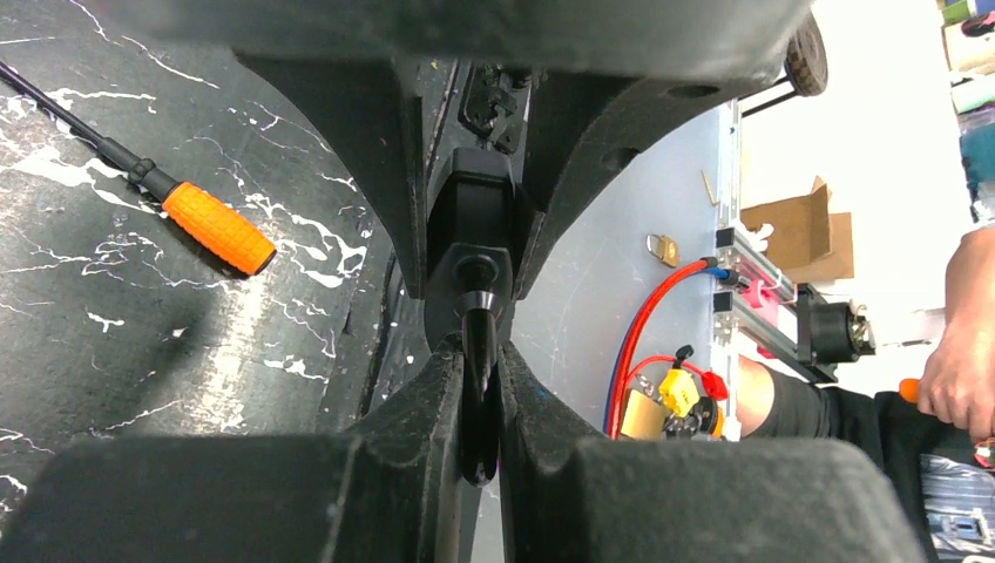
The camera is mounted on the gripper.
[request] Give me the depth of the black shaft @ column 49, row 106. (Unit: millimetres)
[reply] 260
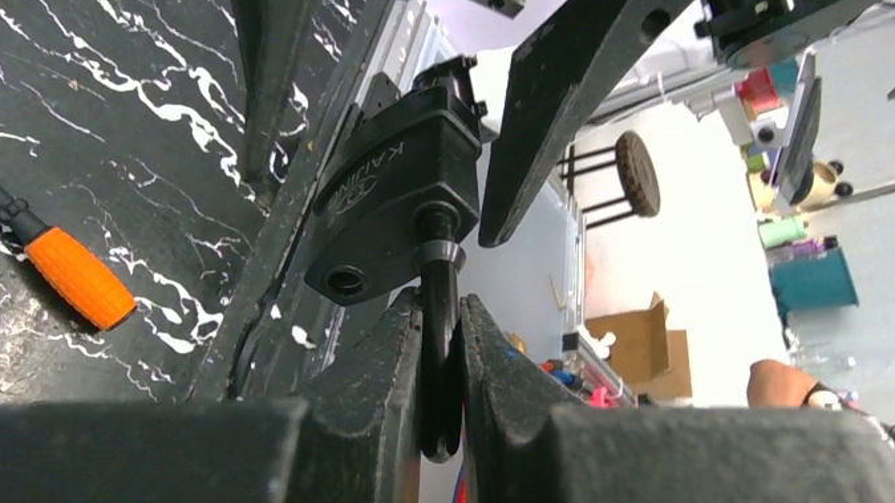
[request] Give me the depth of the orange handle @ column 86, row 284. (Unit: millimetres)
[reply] 317
